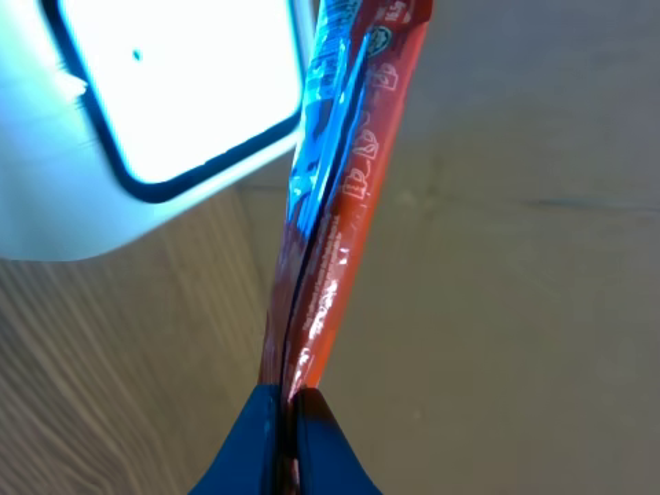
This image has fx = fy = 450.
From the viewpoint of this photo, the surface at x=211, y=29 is 13.5cm away.
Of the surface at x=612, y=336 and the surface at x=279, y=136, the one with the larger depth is the surface at x=612, y=336.
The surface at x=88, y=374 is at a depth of 19.6cm.
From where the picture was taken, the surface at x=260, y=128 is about 15.8cm away.
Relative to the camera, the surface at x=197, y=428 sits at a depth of 27.3cm.
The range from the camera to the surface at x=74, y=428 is 19.2cm.
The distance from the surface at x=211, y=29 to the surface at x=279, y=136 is 4.4cm.
